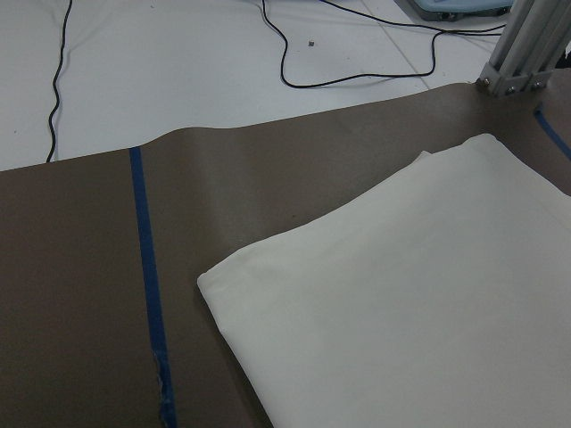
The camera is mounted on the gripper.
Input: quick check: point (x=461, y=396) or point (x=427, y=200) closer to cam? Reply in plain English.
Output: For point (x=461, y=396) versus point (x=427, y=200), closer to the camera is point (x=461, y=396).
Input: Which of point (x=119, y=152) or point (x=275, y=350) is the shorter distance from the camera? Reply in plain English.
Output: Depth-wise, of point (x=119, y=152) and point (x=275, y=350), the nearer is point (x=275, y=350).
Input: Which is the closer of the two, point (x=245, y=300) or point (x=296, y=123)? Reply in plain English.
Output: For point (x=245, y=300) versus point (x=296, y=123), closer to the camera is point (x=245, y=300).
Input: distance point (x=119, y=152) and point (x=102, y=78)
In millimeters, please. Reply in plain English.
Output: Measured in 3D, the distance from point (x=119, y=152) to point (x=102, y=78) is 296 millimetres.
